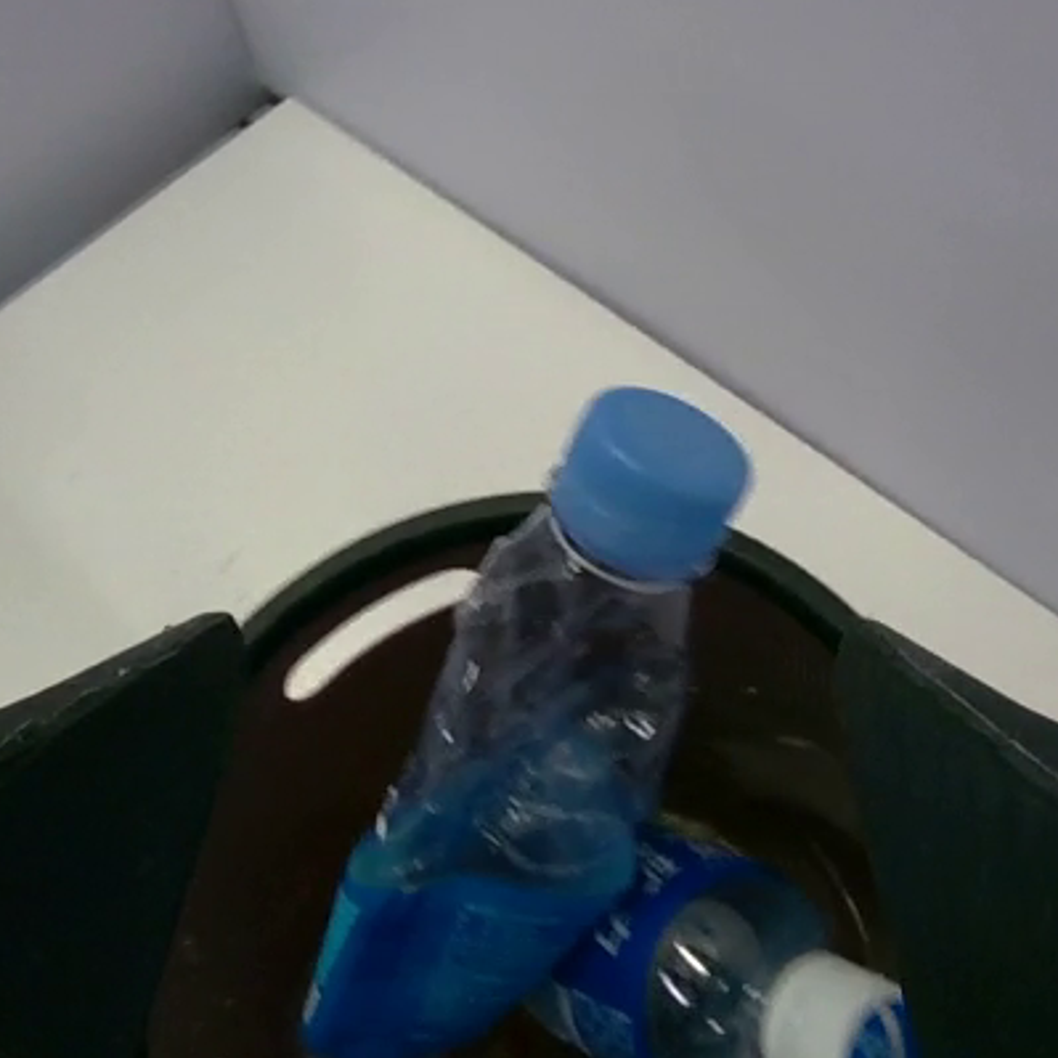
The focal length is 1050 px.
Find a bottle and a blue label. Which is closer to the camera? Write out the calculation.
Bottle: pixel (494, 855), depth ≈ 22.8 cm
Blue label: pixel (589, 1006), depth ≈ 25.4 cm
Compare the depths: 22.8 < 25.4
Answer: bottle
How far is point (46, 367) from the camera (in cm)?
64.6
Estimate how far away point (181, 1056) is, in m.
0.236
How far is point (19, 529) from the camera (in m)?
0.587
